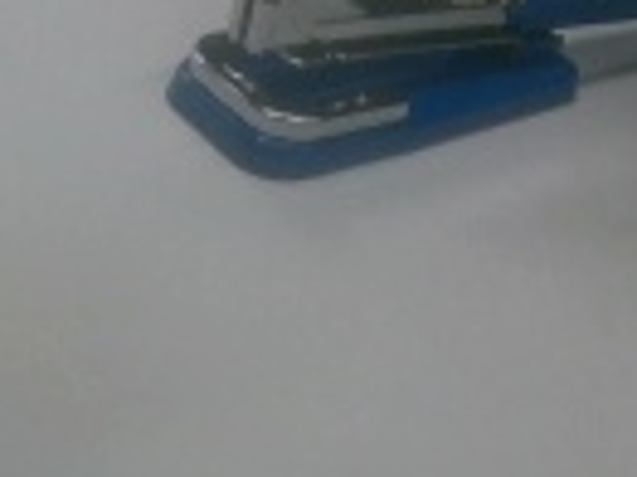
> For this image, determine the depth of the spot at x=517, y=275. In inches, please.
10.9 in
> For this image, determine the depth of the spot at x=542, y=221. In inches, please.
11.8 in
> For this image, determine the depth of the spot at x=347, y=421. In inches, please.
8.7 in
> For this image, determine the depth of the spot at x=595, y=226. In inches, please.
12.0 in
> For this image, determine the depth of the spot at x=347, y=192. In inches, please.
11.5 in
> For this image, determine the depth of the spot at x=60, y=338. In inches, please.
8.7 in
